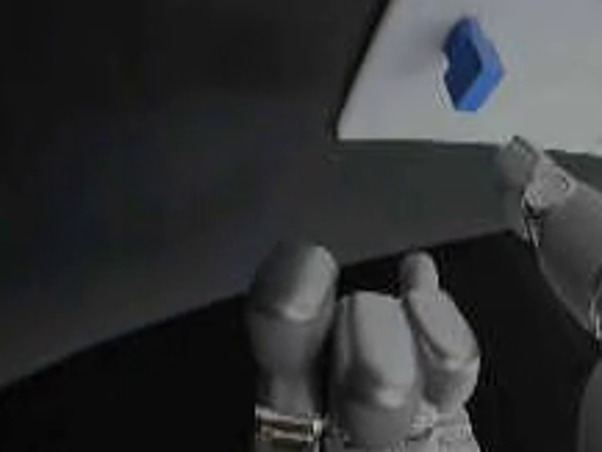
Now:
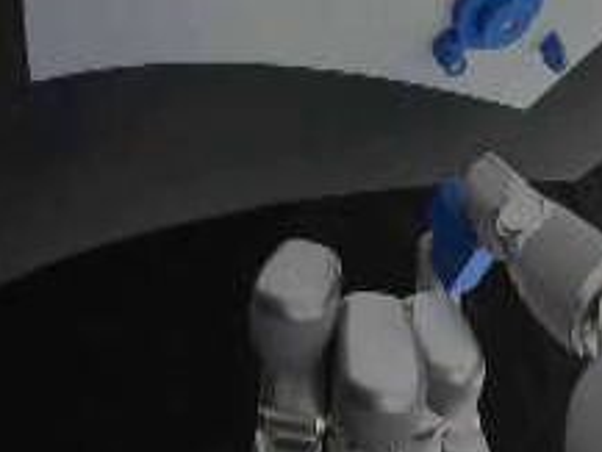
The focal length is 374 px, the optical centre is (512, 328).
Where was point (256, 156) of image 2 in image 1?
[458, 204]
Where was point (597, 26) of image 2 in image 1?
out of view
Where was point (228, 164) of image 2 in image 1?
[437, 210]
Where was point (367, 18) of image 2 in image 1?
[583, 114]
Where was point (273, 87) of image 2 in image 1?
[499, 157]
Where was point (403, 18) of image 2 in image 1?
out of view
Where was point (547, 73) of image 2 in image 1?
out of view
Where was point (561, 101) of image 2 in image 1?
out of view
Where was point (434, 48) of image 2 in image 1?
out of view
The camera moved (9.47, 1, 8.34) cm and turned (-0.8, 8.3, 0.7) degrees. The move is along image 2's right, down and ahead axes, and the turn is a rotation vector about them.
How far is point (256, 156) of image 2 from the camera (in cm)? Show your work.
Same point in image 1: (458, 204)
Lens distortion: too large to triangulate
Estimated depth ≈ 22.8 cm
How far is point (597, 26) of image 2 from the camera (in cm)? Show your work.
Same point in image 1: out of view, so can't triangulate
Estimated depth ≈ 28.2 cm
